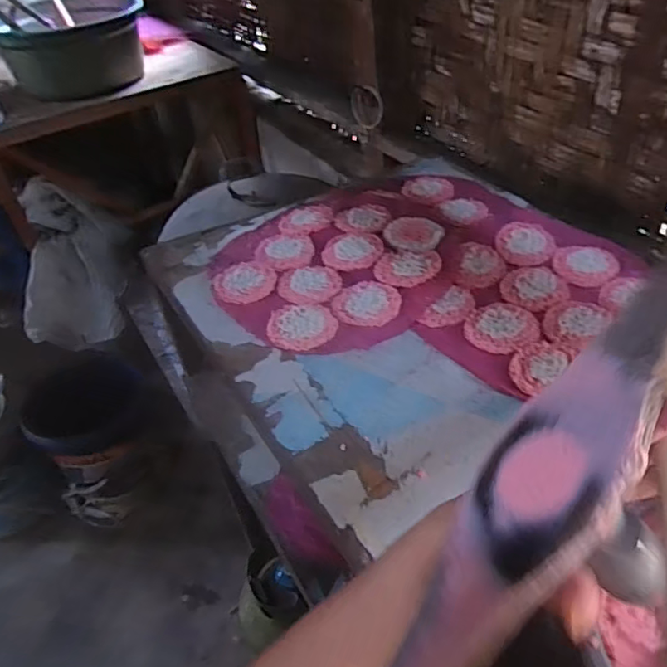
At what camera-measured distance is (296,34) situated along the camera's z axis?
5.301 ft

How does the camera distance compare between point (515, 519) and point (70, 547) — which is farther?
point (70, 547)

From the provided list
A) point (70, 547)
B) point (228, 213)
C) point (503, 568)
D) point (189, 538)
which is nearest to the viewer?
point (503, 568)

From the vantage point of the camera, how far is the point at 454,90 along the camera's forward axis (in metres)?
1.17

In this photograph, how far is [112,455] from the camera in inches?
60.75

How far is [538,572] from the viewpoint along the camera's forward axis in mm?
181

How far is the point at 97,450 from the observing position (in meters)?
1.53

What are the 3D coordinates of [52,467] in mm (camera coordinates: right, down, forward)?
(-765, 375, 1554)

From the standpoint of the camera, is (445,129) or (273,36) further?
(273,36)

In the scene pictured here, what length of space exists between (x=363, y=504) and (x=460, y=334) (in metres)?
0.24

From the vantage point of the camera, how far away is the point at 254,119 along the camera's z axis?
1.74 meters

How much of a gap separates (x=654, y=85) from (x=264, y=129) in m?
1.24

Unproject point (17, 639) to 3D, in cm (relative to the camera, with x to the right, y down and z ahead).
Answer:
(-78.3, 76.9, 138.9)

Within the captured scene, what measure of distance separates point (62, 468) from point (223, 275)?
1086 millimetres

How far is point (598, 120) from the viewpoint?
2.907ft

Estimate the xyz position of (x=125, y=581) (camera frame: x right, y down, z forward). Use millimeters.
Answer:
(-520, 633, 1395)

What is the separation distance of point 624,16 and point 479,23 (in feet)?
0.96

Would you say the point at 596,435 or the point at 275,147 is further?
the point at 275,147

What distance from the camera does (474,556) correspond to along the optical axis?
0.20 metres

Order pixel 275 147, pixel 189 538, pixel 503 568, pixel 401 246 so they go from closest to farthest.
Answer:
pixel 503 568 → pixel 401 246 → pixel 189 538 → pixel 275 147

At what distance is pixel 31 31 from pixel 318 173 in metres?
0.83

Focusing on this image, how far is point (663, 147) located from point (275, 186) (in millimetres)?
749

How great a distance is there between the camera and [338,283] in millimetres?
708
